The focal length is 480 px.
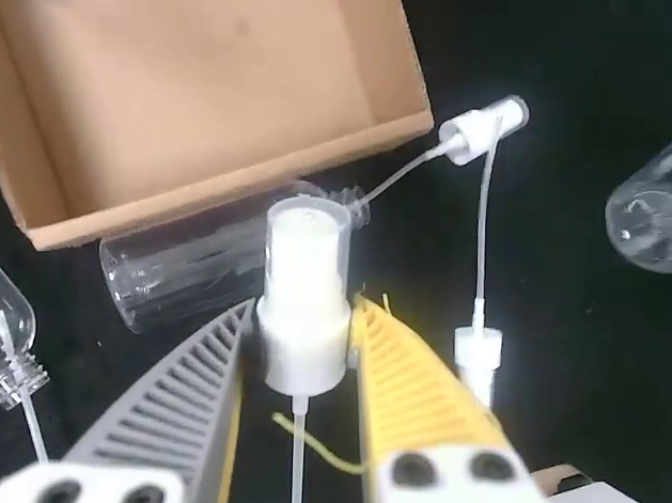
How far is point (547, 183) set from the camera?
1.001 feet

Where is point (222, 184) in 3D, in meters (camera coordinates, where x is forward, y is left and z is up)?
(0.215, 0.050, 0.030)

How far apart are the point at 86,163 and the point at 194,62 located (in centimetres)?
7.9

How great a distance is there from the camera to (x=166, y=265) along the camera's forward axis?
232 millimetres

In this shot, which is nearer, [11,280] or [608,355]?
[11,280]

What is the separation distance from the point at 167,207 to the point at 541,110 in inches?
9.19

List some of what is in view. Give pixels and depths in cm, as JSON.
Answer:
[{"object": "cardboard box", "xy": [206, 105], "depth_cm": 26.4}]

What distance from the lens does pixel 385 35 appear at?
9.30 inches

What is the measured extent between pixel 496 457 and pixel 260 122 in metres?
0.23

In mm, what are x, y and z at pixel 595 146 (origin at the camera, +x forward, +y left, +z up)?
(314, -165, 67)

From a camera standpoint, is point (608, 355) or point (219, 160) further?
point (608, 355)

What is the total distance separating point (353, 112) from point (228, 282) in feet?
0.40

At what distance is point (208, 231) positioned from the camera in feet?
0.79

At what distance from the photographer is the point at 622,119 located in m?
0.32

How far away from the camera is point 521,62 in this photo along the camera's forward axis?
30.5cm

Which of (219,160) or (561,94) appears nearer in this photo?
(219,160)

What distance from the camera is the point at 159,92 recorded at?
25.9 cm

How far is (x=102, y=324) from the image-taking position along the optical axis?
24.5 cm
